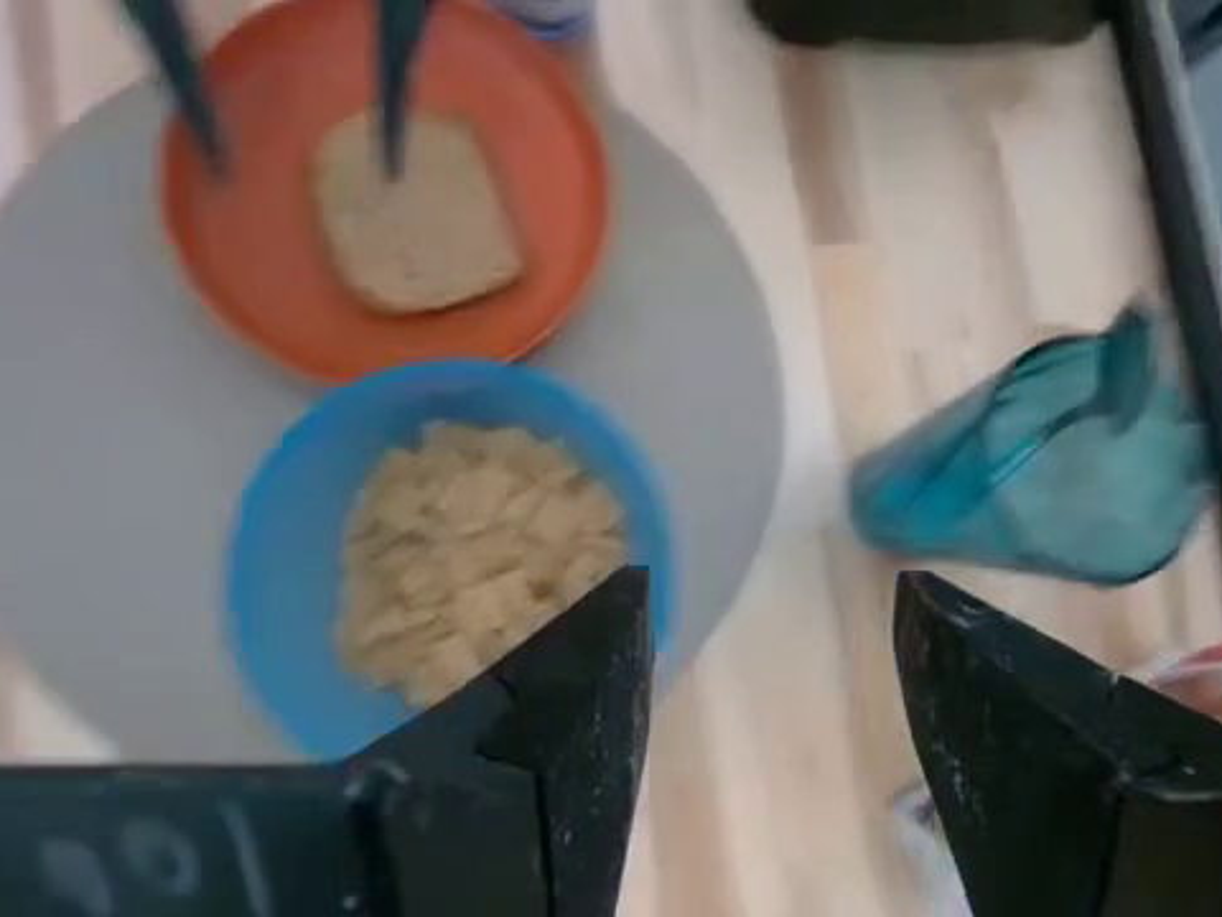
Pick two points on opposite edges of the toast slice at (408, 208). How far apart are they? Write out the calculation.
True span ≈ 8.2 cm
Opposite edges: (325, 236), (492, 181)
Span in the image = sqrt((492 - 325)^2 + (236 - 181)^2) = 176 px
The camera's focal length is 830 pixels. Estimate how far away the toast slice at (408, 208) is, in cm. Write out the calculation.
Depth = focal length * true span / span in the image = 830 * 8.2 / 176 = 38.7 cm
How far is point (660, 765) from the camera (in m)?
0.397
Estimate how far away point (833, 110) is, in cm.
46.5
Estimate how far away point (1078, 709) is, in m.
0.068
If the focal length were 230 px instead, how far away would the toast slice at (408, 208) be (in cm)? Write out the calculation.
Depth = focal length * true span / span in the image = 230 * 8.2 / 176 = 10.7 cm
